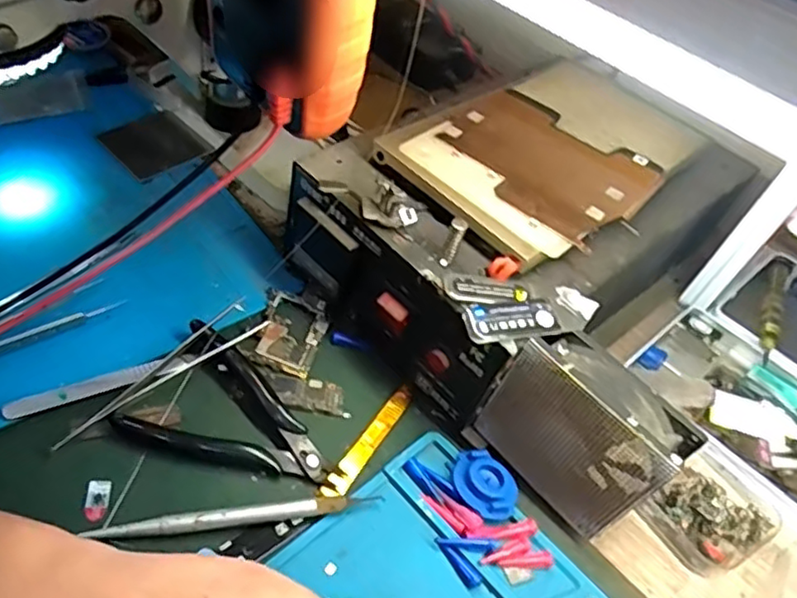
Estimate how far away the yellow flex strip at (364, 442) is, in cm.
35.0
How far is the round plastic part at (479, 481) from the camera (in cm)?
33.1
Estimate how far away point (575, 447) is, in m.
0.299
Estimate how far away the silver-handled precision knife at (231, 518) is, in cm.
31.0
